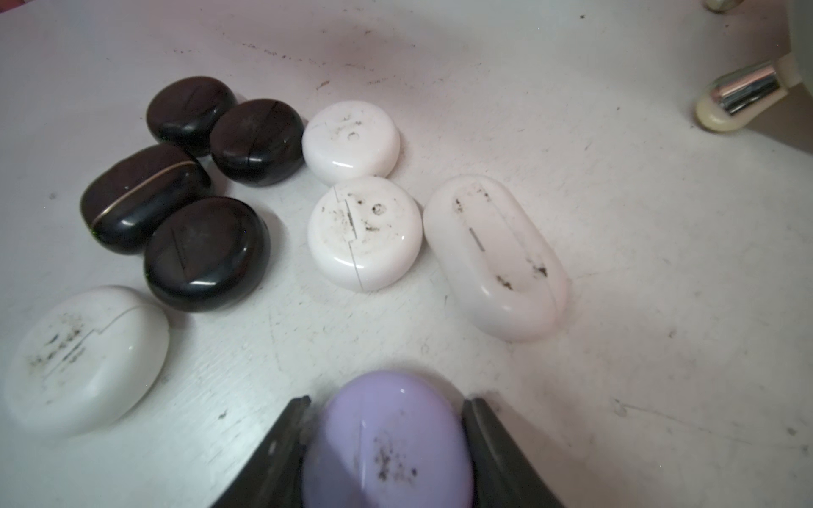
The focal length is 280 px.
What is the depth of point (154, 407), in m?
0.106
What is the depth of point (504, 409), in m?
0.099
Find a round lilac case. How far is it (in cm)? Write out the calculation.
Pixel: (388, 452)
Edge pixels: (312, 439), (465, 439)
Apparent span = 465 - 312 = 153 px
Real span ≈ 4.2 cm
Distance = focal length × real span / apparent span = 280 × 4.2 / 153 = 7.7 cm
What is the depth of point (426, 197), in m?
0.142
